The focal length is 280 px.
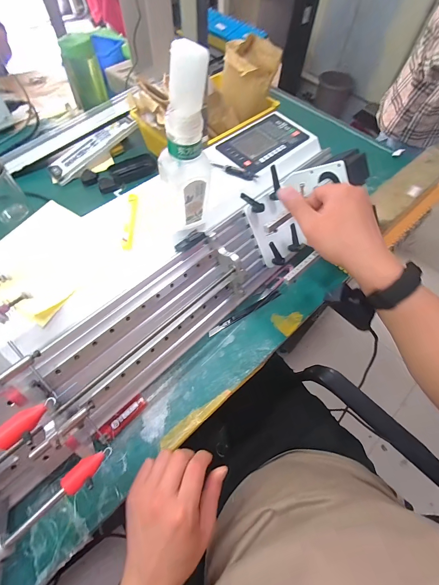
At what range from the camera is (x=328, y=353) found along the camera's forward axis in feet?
3.75

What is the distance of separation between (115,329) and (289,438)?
383mm

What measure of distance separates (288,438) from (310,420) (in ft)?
0.18

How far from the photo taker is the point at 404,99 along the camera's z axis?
39.61 inches

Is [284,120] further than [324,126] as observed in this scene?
No

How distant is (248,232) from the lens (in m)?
0.47

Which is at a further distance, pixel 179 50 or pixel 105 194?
pixel 105 194

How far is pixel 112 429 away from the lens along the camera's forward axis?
39.2 cm

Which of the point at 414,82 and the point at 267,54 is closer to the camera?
the point at 267,54

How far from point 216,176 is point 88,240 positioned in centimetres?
23.3

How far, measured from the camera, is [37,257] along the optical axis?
1.238 ft

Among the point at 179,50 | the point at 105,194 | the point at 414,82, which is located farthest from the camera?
the point at 414,82

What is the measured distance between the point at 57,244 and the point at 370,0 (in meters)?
2.27

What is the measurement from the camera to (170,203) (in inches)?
17.30

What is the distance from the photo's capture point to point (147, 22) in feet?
2.08

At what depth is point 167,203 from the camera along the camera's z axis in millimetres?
439

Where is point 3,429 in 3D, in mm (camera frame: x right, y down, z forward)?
(-182, 116, 233)

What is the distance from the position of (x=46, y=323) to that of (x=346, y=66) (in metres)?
2.41

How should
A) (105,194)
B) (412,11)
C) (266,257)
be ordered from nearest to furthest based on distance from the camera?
(266,257) < (105,194) < (412,11)

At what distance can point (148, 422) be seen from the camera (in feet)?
1.35

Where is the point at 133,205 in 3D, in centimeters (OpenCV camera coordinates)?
(-13.4, -13.6, 43.2)

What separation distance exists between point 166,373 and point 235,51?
68.4cm

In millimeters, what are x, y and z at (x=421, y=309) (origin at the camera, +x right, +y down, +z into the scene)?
(242, 21, 331)
